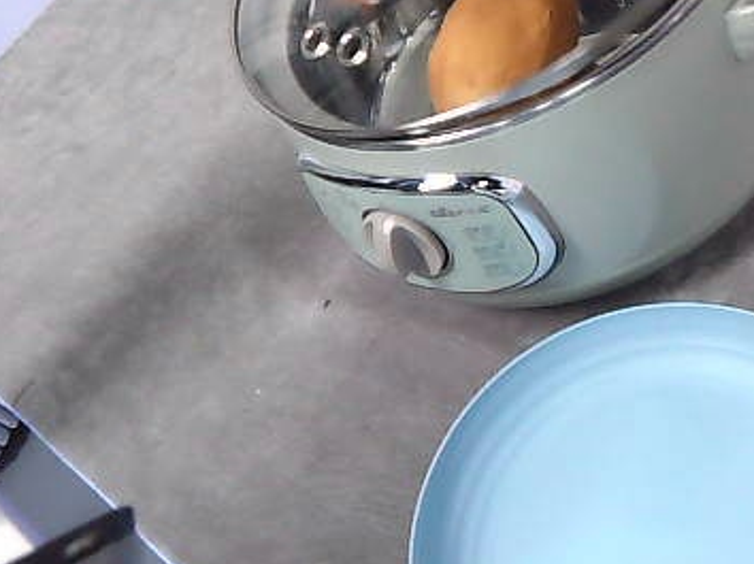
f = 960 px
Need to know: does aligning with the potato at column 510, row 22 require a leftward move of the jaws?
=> nope
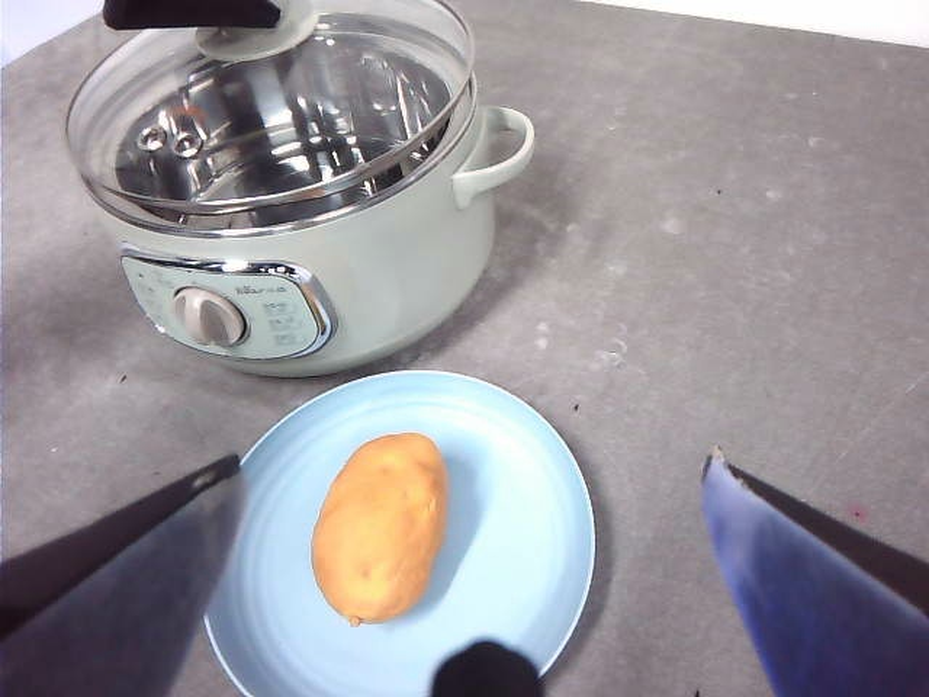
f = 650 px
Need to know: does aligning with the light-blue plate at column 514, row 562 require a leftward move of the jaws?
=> nope
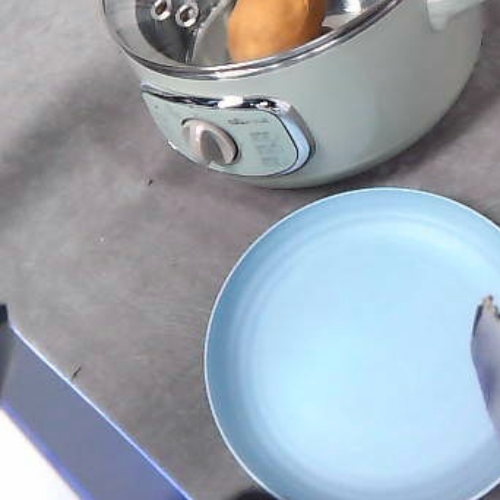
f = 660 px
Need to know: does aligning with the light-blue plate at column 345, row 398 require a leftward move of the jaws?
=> nope
